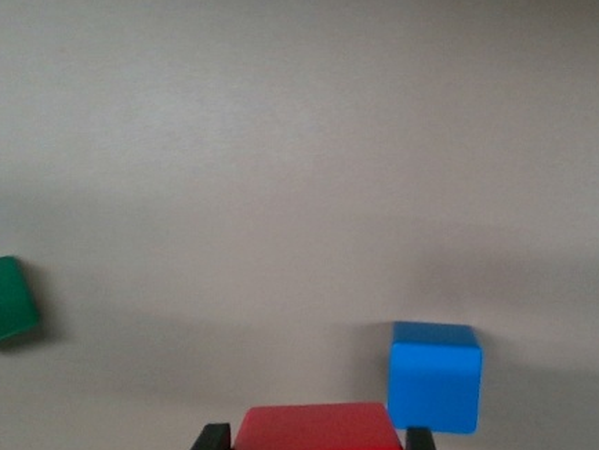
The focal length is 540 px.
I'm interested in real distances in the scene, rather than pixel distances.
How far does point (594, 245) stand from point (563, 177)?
0.04 m

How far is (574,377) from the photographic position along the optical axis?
0.30m

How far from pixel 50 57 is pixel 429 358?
292mm

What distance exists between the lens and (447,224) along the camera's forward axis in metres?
0.31

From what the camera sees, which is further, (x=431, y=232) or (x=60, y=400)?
(x=60, y=400)

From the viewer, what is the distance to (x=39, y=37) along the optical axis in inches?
13.93

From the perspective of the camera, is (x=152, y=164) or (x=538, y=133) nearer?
(x=538, y=133)

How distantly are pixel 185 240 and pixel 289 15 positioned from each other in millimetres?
149

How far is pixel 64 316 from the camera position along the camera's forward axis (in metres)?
0.36

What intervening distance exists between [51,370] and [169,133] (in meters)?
0.18

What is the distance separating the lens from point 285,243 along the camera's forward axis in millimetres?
331

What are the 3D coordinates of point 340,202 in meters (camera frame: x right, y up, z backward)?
(0.025, 0.013, -0.323)

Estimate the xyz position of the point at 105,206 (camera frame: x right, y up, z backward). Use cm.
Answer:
(-12.1, 1.1, -35.2)

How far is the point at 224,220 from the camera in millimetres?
338

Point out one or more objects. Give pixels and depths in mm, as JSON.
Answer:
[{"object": "blue block", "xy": [436, 376], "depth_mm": 271}]

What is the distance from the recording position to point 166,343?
35.0cm

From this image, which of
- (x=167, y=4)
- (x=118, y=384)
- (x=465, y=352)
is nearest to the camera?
(x=465, y=352)

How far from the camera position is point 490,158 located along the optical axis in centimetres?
30.4
